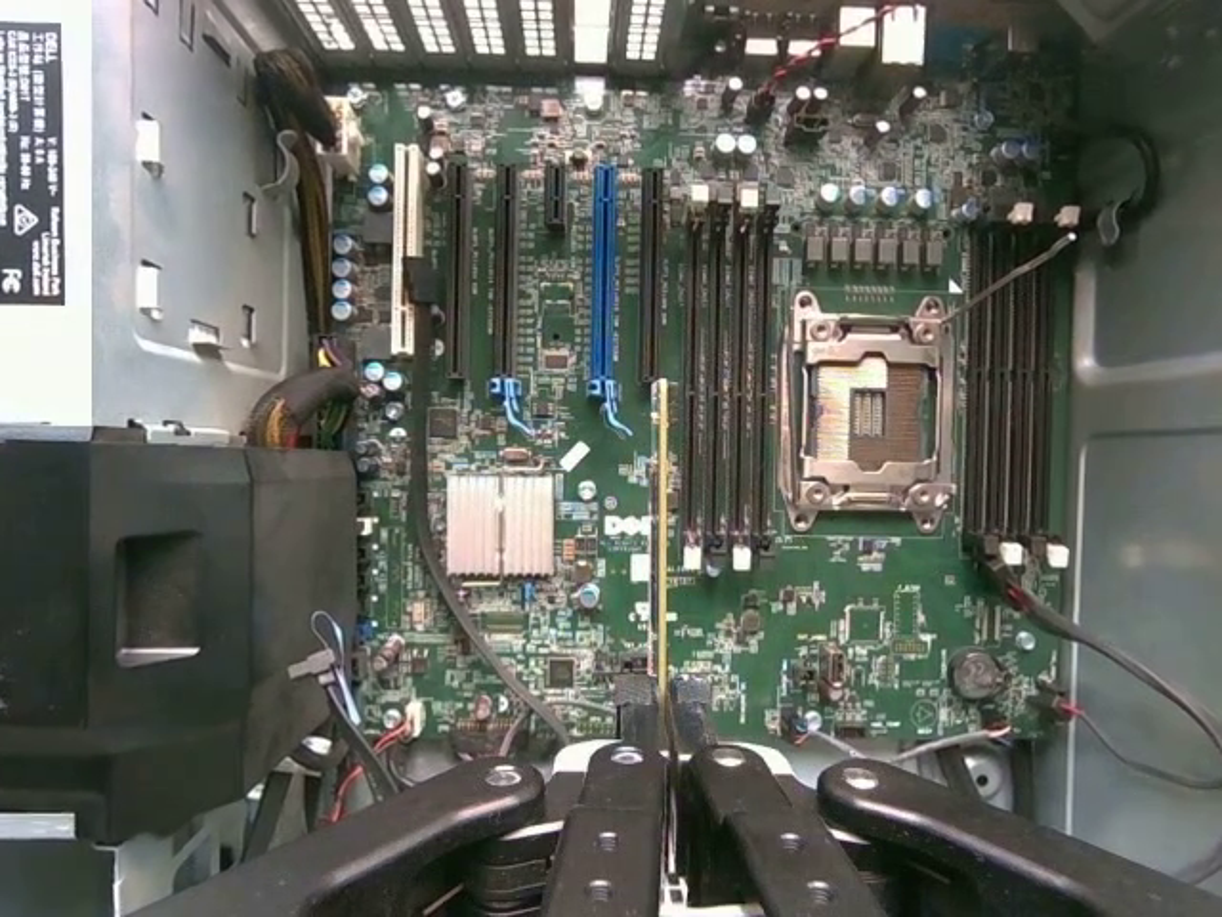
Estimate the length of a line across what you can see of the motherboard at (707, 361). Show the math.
True size ≈ 28.2 cm
Opposite edges: (699, 79), (719, 730)
Apparent size = √((719 - 699)² + (730 - 79)²) = 651 px
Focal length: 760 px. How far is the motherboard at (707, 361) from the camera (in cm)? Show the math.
Distance from the camera = focal length × true size / apparent size = 760 × 28.2 / 651 = 32.9 cm
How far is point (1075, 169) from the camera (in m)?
0.33
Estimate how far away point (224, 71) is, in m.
0.24
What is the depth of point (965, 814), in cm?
9.3
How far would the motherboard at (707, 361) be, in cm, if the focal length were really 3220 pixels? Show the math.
Distance from the camera = focal length × true size / apparent size = 3220 × 28.2 / 651 = 139.5 cm
